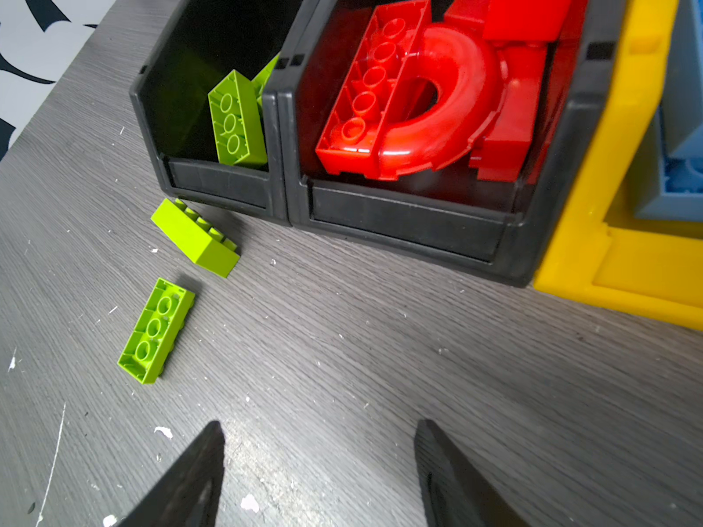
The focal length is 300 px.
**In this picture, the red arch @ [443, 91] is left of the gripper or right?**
From what I can see, right.

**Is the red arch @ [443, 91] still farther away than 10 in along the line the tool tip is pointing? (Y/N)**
N

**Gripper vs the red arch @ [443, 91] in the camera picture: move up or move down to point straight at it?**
Up from the camera's view.

